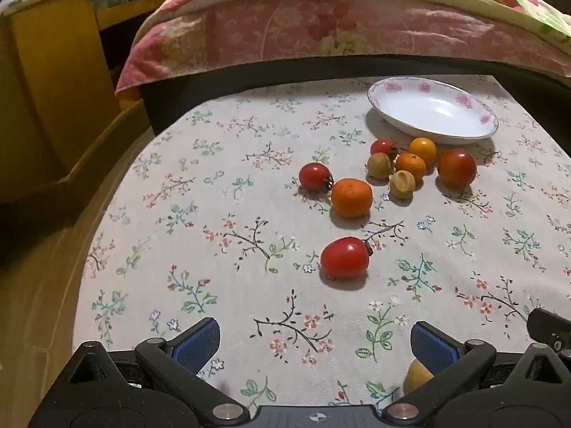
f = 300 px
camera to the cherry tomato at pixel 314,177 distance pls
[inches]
Roughly 10.4 inches
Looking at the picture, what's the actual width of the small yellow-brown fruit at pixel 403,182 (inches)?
Roughly 1.0 inches
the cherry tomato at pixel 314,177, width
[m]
Roughly 0.030 metres
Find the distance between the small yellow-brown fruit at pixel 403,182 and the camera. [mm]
Roughly 262 millimetres
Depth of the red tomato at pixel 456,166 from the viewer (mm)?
Roughly 261 millimetres
